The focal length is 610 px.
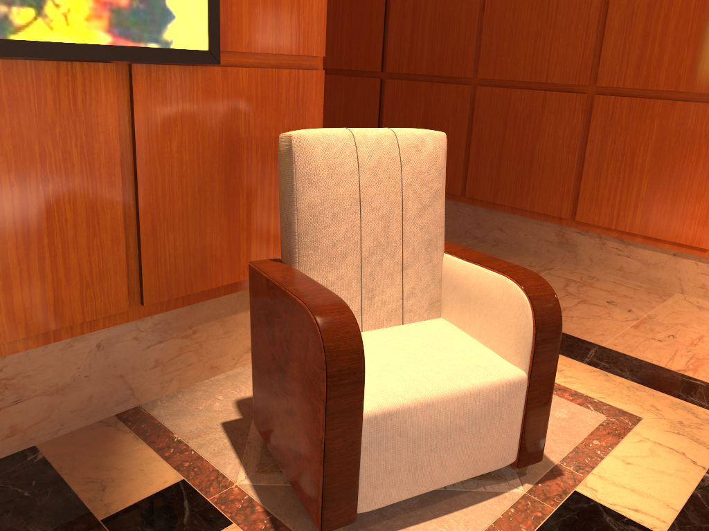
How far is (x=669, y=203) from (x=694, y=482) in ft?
6.27

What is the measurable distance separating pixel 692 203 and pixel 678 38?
2.85 feet

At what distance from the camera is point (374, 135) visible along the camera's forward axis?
1841 millimetres

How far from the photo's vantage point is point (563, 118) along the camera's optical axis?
369cm

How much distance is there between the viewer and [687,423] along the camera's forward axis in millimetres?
2151

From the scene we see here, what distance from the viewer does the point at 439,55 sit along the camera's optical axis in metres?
4.22

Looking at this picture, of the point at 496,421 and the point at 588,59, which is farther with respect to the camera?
the point at 588,59

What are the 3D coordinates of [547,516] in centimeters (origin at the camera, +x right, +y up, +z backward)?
(52, -75, -167)

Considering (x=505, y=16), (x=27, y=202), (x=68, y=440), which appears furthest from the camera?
(x=505, y=16)

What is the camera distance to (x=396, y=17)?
14.5 ft

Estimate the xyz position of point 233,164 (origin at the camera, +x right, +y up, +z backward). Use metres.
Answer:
(-0.41, 0.26, -2.09)

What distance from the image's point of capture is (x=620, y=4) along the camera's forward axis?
336 cm

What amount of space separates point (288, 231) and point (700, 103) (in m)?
2.51

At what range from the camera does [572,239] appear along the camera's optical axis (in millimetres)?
3836

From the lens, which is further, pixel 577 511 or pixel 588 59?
pixel 588 59

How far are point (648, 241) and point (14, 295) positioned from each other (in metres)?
3.17

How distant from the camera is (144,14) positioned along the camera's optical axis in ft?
5.54

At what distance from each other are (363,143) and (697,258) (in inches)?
95.9

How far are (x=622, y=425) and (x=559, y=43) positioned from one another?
93.3 inches

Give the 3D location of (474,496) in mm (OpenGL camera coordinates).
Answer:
(338, -721, -1728)

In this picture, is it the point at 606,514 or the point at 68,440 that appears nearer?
the point at 606,514

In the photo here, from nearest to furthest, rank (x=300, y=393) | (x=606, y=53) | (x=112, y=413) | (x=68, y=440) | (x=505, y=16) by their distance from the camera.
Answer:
1. (x=300, y=393)
2. (x=68, y=440)
3. (x=112, y=413)
4. (x=606, y=53)
5. (x=505, y=16)

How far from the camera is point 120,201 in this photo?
1.83m
